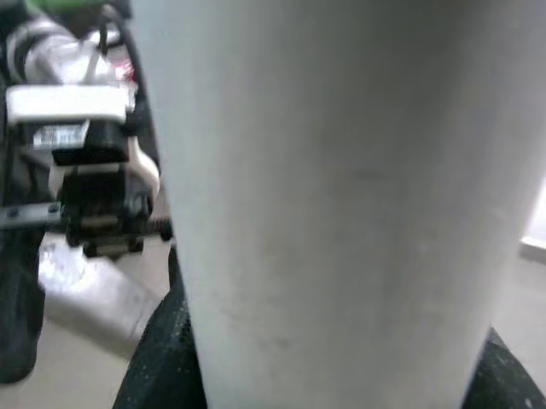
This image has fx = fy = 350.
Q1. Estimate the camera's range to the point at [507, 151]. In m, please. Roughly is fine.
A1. 0.05 meters

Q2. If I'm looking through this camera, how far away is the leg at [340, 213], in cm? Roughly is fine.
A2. 5 centimeters

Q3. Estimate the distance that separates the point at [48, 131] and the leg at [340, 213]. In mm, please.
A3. 141 millimeters

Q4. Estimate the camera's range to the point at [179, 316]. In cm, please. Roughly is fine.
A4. 7 centimeters

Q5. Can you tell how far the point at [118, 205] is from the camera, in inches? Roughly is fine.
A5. 8 inches

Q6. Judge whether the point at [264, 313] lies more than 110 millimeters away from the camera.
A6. no

